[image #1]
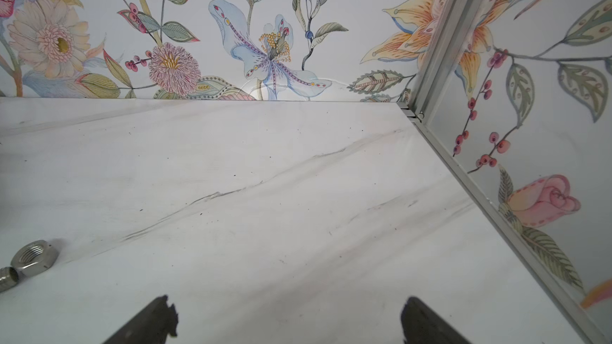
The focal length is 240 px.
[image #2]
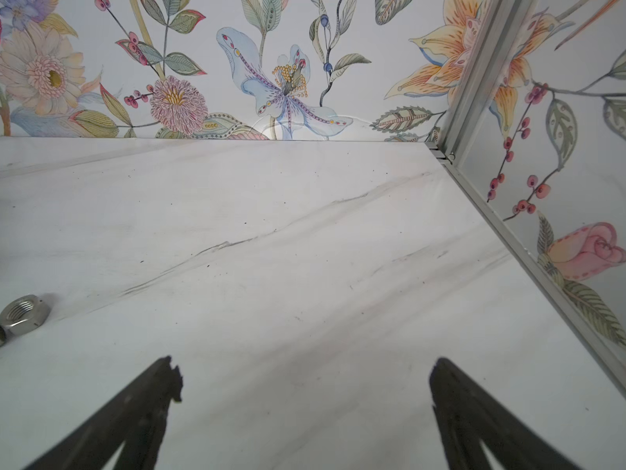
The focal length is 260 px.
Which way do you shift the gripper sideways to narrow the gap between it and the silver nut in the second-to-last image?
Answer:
left
